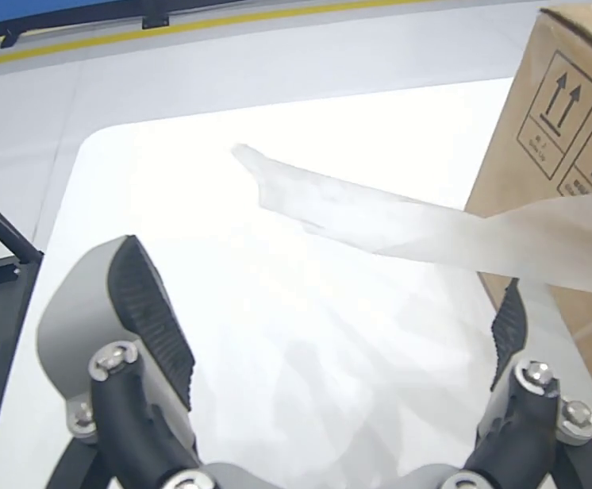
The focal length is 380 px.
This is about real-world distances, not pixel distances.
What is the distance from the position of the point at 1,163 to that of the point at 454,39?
1.975 meters

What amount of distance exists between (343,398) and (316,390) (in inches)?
0.66

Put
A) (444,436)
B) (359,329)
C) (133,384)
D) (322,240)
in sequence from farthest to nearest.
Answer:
1. (322,240)
2. (359,329)
3. (444,436)
4. (133,384)

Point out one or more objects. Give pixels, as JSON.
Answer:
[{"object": "clear tape strip", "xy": [528, 232]}]

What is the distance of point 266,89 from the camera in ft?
5.183

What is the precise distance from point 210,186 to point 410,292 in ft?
0.633

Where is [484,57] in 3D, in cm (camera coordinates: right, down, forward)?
(85.3, -85.4, 164.5)

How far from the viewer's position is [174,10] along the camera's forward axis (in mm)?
2048

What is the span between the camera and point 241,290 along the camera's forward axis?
0.274 m

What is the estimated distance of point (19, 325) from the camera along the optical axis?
518 mm

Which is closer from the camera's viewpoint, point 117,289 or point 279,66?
point 117,289

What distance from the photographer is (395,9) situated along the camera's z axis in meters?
1.992

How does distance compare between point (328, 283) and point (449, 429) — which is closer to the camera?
point (449, 429)

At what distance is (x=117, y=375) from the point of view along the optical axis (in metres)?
0.079

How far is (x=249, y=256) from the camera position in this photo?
0.955 feet

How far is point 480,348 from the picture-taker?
0.231 metres

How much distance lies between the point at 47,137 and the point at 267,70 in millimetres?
912

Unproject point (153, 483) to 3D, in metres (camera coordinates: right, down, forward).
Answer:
(-0.024, 0.041, 0.065)
